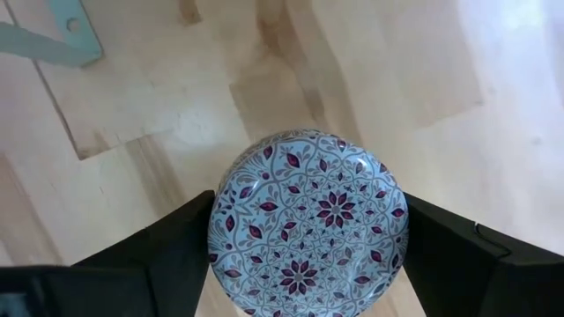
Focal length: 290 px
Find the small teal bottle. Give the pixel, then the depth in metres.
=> small teal bottle not found
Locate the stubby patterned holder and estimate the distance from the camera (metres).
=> (308, 224), 0.084 meters
